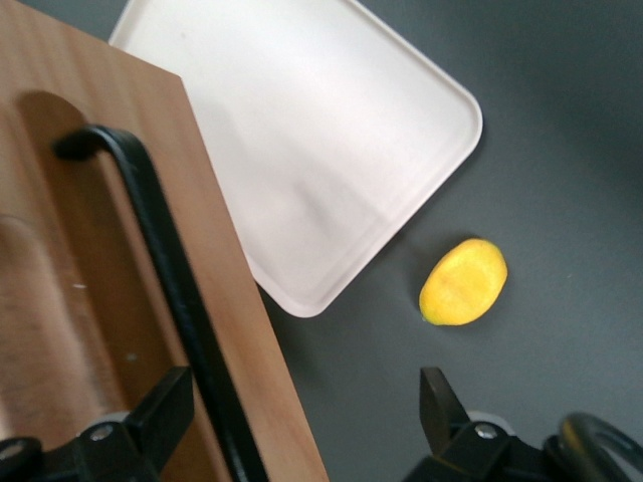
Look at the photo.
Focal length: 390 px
the point at <280, 210> depth value (inches) = 16
sensor-to-point at <496, 38> distance (inches) = 13
depth reading for the point at <292, 321> (inches) = 16
estimated depth of the point at <584, 122> (inches) = 12
the point at <608, 368> camera depth (inches) = 13
the point at <480, 49> camera distance (inches) = 13
lens-to-point at <598, 90> distance (inches) = 12
